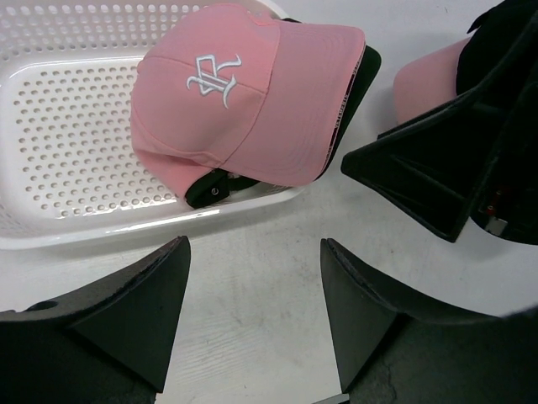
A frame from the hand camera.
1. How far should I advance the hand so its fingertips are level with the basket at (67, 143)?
~19.6 centimetres
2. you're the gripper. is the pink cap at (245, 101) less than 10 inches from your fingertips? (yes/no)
Yes
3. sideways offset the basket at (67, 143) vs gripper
Left: 21.7 centimetres
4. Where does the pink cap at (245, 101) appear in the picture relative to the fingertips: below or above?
Above
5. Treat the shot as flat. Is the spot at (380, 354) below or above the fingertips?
Below
